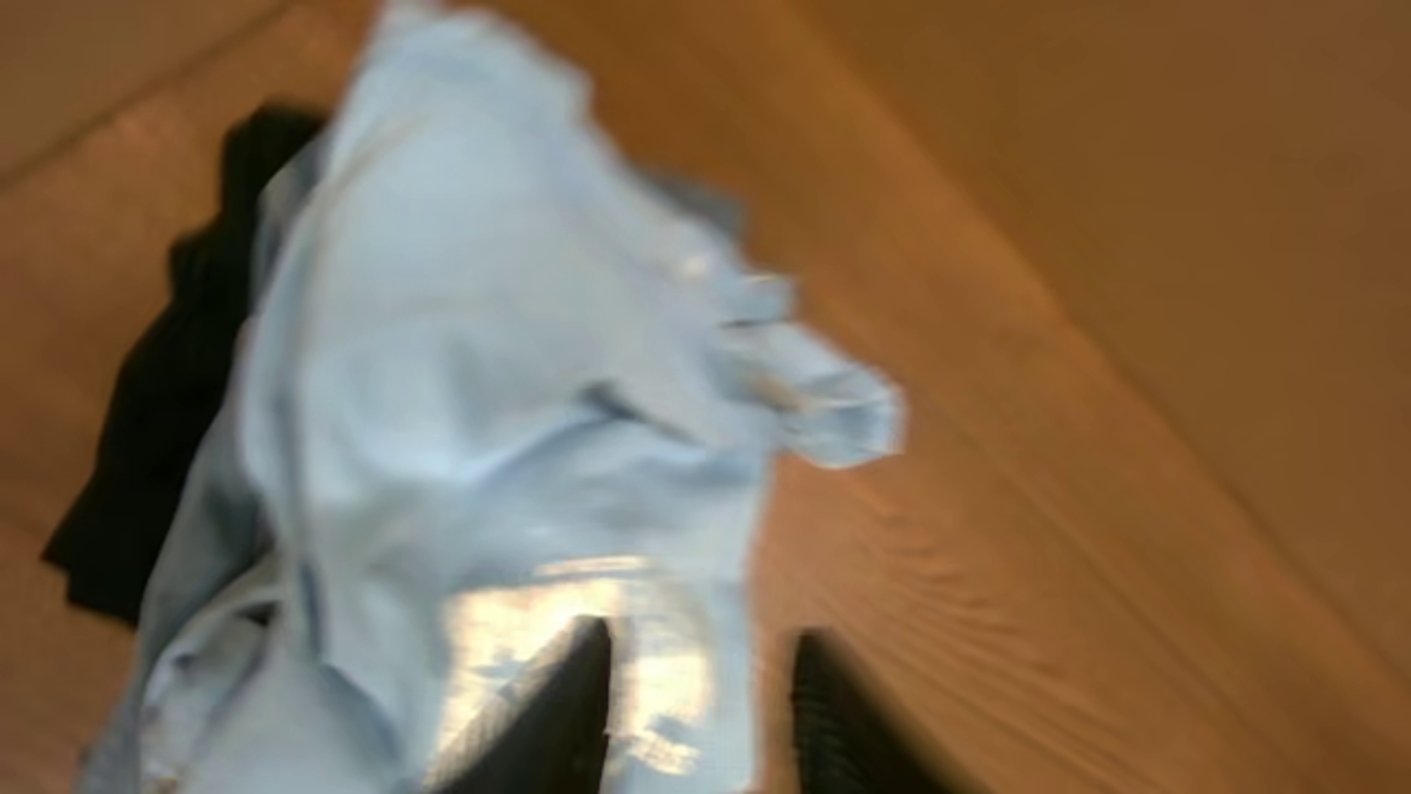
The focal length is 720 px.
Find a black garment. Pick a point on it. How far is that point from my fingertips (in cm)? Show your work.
Where the fingertips would meet: pixel (700, 652), depth ≈ 9.5 cm
Black garment: pixel (168, 393), depth ≈ 32.0 cm
Forward = object depth - fingertip depth = 32.0 - 9.5 = 22.5 cm
Right of the fingertips ≈ -24.2 cm
Down from the fingertips ≈ -3.6 cm
Total distance = sqrt(forward^2 + right^2 + down^2) = sqrt(22.5^2 + (-24.2)^2 + (-3.6)^2) = 33.2 cm
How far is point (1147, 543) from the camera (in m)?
0.585
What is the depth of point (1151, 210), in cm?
49.8
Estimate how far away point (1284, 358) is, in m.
0.521
